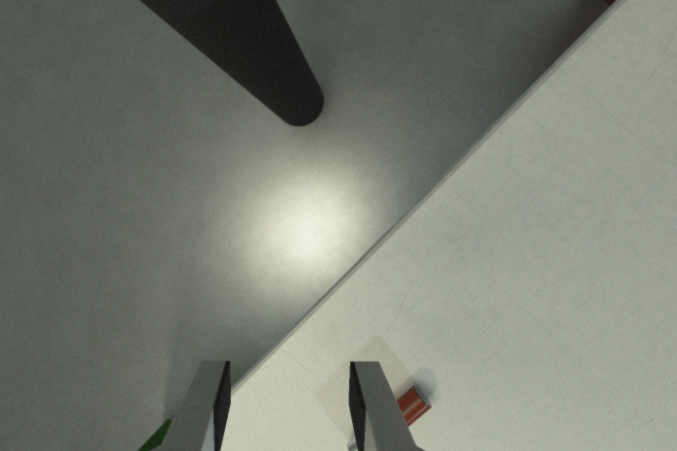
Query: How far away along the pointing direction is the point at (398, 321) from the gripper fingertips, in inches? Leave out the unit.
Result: 3.9
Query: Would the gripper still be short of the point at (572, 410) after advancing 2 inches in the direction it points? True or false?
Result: true
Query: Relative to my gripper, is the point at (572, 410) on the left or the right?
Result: right
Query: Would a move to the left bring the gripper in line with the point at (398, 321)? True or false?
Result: false
